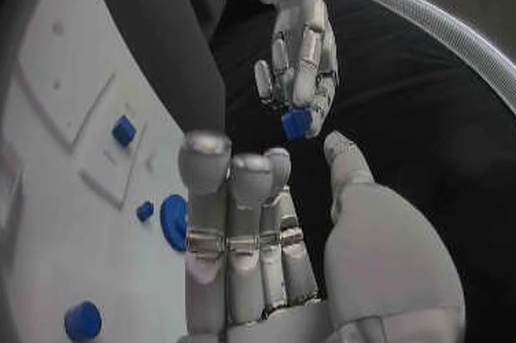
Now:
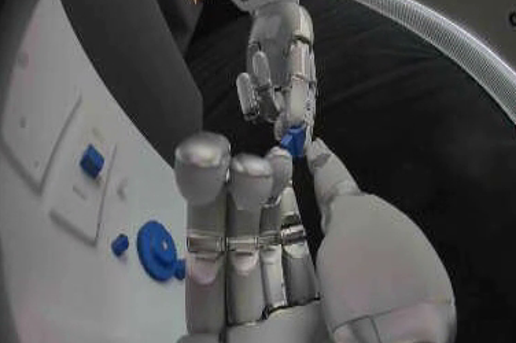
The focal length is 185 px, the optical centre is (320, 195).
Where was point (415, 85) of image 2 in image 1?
[435, 92]
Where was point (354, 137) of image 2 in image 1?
[372, 138]
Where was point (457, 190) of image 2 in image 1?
[472, 200]
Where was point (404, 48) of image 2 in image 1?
[425, 54]
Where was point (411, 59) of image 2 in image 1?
[432, 65]
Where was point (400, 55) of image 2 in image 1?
[421, 60]
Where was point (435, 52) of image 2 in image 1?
[457, 60]
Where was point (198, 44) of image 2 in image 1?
[221, 35]
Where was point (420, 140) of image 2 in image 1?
[438, 147]
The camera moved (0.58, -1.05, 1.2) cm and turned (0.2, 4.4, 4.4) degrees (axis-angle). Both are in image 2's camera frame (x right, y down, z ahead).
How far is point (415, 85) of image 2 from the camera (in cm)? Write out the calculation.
Match in image 1: (435, 92)
Lens distortion: too large to triangulate
Depth by eye ≈ 98.2 cm
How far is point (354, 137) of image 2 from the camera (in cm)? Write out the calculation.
Match in image 1: (372, 138)
Lens distortion: too large to triangulate
Depth by eye ≈ 87.4 cm
